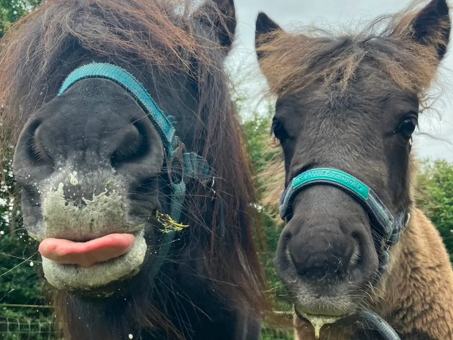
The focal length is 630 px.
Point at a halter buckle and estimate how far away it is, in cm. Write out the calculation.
Position in the image: (178, 158)
Opposite edges: (172, 185), (179, 137)
Apparent span = sqrt((179 - 172)**2 + (185 - 137)**2) = 49 px
Real span ~ 5.0 cm
Distance from the camera = focal length * real span / apparent span = 630 * 5.0 / 49 = 64.3 cm
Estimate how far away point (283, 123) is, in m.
0.816
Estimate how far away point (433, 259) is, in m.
0.903
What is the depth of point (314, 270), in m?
0.656
